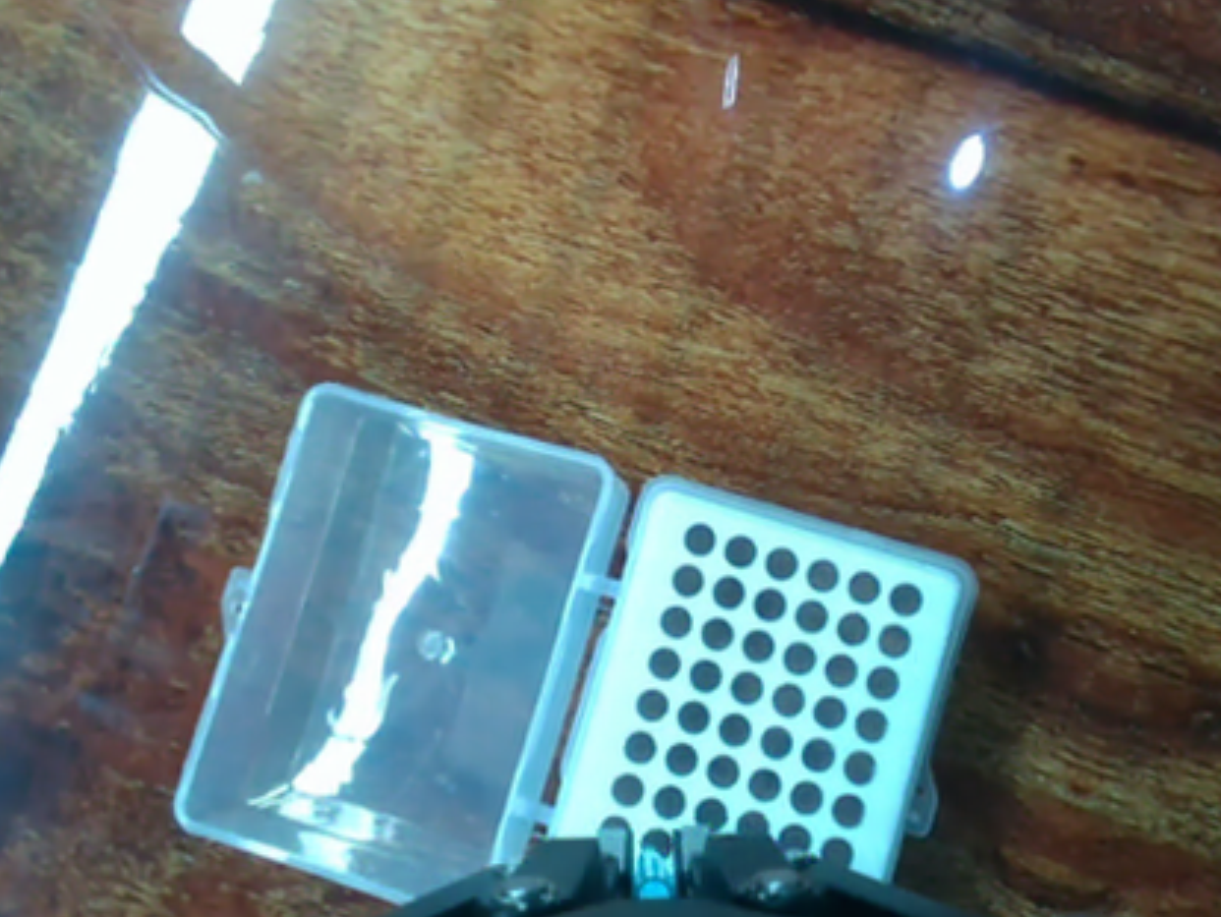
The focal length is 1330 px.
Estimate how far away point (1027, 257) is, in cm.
38.7
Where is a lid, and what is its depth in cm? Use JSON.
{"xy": [402, 661], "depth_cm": 37.8}
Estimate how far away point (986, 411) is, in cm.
38.3
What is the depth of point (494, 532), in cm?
37.9
